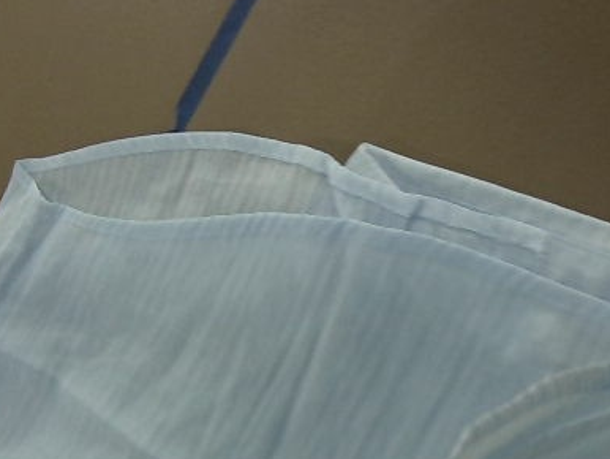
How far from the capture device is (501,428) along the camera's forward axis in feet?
0.75

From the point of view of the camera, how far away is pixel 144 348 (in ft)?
1.12

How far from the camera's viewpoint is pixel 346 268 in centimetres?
31.3

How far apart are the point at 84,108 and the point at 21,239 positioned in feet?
0.24

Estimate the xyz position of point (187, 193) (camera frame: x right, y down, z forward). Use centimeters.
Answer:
(-5.5, -1.6, 34.1)

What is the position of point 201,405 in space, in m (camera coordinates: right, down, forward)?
(-0.047, 0.080, 0.331)

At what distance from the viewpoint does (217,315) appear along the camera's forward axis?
33.1 cm

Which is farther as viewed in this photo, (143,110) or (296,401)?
(143,110)

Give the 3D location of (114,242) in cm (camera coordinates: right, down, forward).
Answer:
(-9.1, 0.7, 35.1)

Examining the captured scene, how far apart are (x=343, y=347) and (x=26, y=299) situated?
0.17 meters

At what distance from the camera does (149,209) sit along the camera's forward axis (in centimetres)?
34.6

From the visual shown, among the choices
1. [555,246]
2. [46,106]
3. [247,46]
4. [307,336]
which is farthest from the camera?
[46,106]

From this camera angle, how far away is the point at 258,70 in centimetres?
33.7

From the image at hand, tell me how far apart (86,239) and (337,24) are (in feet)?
0.52

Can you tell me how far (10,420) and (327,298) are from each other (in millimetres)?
177

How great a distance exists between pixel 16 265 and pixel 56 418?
7.9 centimetres

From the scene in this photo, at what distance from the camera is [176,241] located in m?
0.34

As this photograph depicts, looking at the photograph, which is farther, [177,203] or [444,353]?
[177,203]

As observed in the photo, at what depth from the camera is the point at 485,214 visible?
302 mm

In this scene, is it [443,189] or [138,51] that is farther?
[138,51]

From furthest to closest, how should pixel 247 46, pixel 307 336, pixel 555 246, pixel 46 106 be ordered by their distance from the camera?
pixel 46 106 > pixel 247 46 > pixel 307 336 > pixel 555 246

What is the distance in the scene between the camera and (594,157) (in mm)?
292

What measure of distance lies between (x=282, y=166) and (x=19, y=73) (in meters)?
0.15
